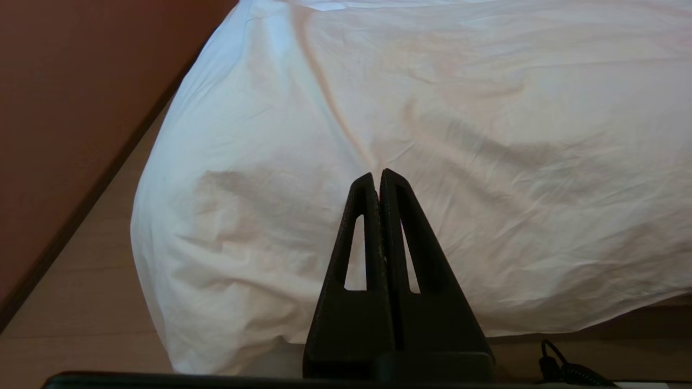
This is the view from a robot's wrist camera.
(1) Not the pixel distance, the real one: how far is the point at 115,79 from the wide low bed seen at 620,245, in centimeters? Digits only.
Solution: 165
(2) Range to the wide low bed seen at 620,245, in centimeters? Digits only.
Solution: 33
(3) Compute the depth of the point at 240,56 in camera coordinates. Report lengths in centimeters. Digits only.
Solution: 43
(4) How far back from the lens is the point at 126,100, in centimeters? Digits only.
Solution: 144
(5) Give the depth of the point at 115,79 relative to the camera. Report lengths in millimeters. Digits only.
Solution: 1378
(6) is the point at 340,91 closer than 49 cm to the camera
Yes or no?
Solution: yes
